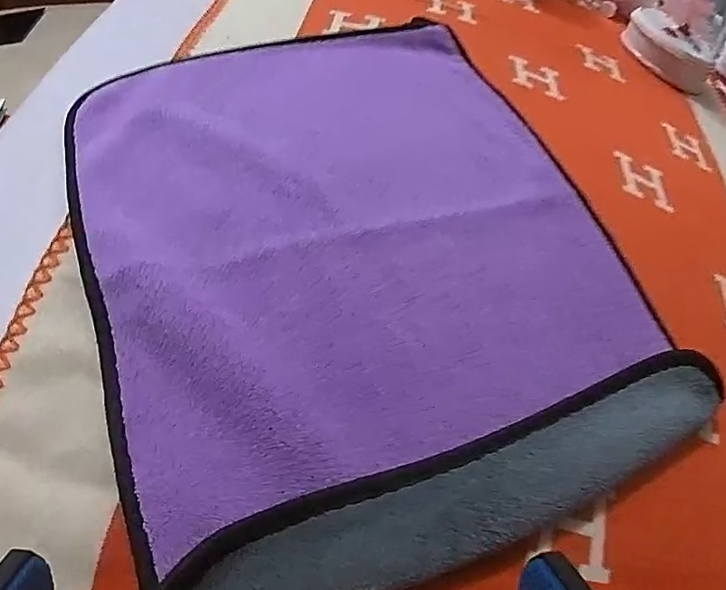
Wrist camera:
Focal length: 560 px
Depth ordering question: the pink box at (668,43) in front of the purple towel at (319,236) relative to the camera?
No
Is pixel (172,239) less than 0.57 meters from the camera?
Yes
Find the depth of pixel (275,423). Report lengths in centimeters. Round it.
22 centimeters
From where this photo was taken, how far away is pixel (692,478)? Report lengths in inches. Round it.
10 inches
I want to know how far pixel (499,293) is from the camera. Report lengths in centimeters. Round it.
28 centimeters
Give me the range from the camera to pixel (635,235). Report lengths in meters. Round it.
0.34 meters
